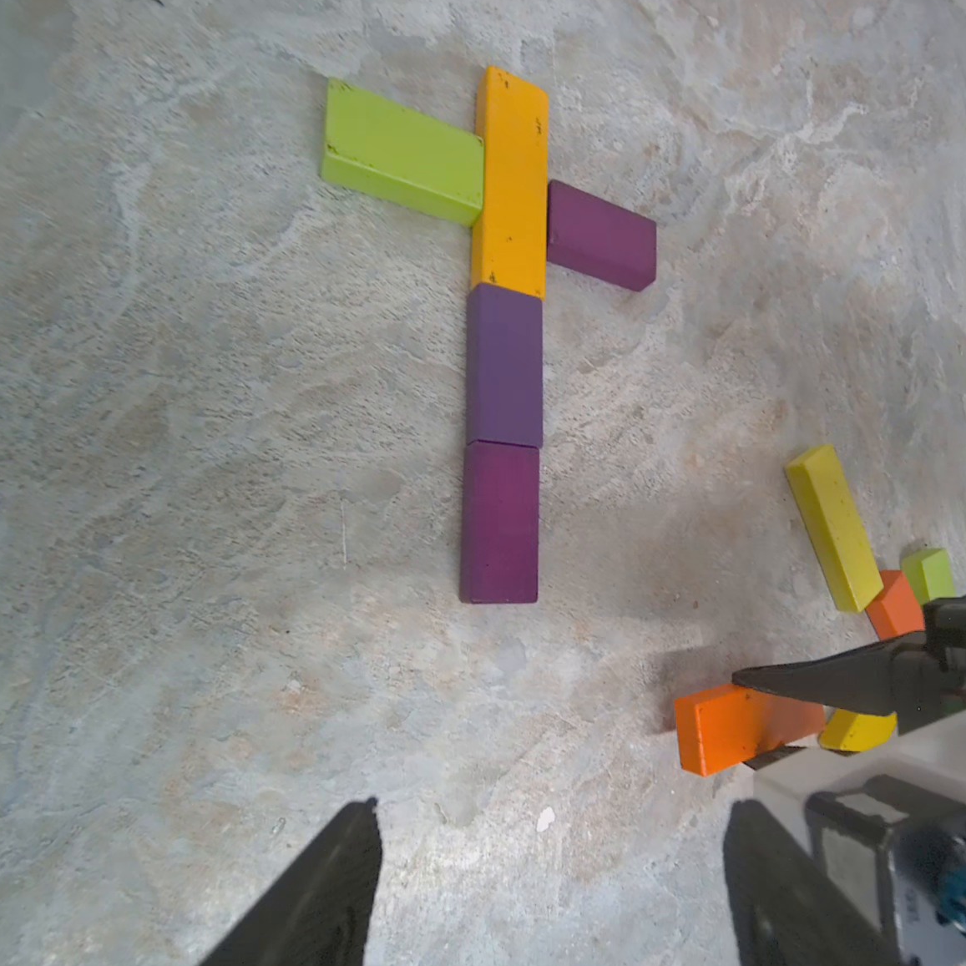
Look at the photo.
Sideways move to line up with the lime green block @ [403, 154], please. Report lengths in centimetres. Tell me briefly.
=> Roughly 5.8 cm left for the lime green block @ [403, 154].
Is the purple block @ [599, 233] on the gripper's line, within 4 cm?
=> no
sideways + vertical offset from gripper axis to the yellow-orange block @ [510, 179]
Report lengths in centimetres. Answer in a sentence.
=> In the gripper's frame, pointing the fingers straight at the yellow-orange block @ [510, 179] calls for a shift of 1.9 cm left and 9.5 cm up.
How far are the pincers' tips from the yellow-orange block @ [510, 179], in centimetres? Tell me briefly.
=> 22.3 cm.
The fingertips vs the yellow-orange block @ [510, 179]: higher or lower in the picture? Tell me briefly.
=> The fingertips are lower in the picture.
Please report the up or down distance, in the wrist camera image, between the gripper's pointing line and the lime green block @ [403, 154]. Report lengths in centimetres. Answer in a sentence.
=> Shift 10.2 cm up to line up.
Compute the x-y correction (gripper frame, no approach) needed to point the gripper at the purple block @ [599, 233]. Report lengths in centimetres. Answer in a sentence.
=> To center the purple block @ [599, 233] on the tool axis, the gripper moves 1.9 cm right and 7.5 cm up.
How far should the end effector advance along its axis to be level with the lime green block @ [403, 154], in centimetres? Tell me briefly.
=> Estimated 18.0 cm.
